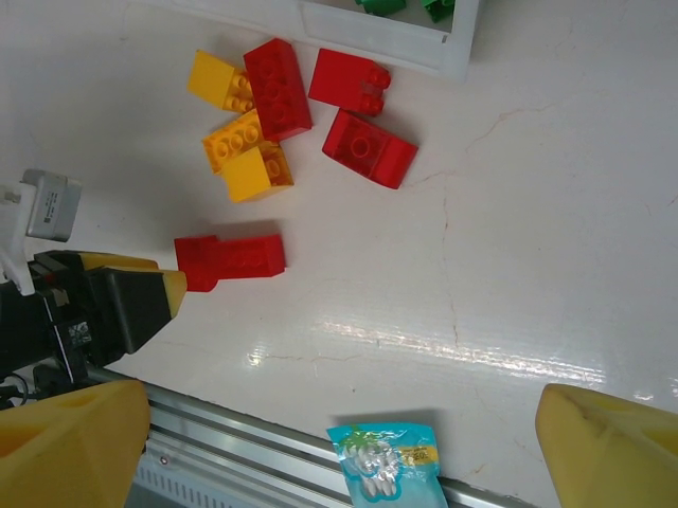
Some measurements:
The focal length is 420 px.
If someone pokes the left side of the snack packet @ <389, 459> from the camera's perspective, does it slide farther or closer with respect to the red sloped lego @ <271, 64>?
A. farther
B. closer
Answer:
A
A hand sweeping in sideways from the right side of the frame would come level with which one first, the red sloped lego @ <271, 64> or the snack packet @ <389, 459>?
A. the red sloped lego
B. the snack packet
Answer:
B
Suppose the image is rotated 180 degrees. Which of the snack packet @ <389, 459> or the red sloped lego @ <271, 64> would end up nearer the top edge?
A. the snack packet
B. the red sloped lego
Answer:
A
If a loop walks image rows from top to bottom, which of the red sloped lego @ <271, 64> or the snack packet @ <389, 459> does it hit first?
A. the red sloped lego
B. the snack packet
Answer:
A
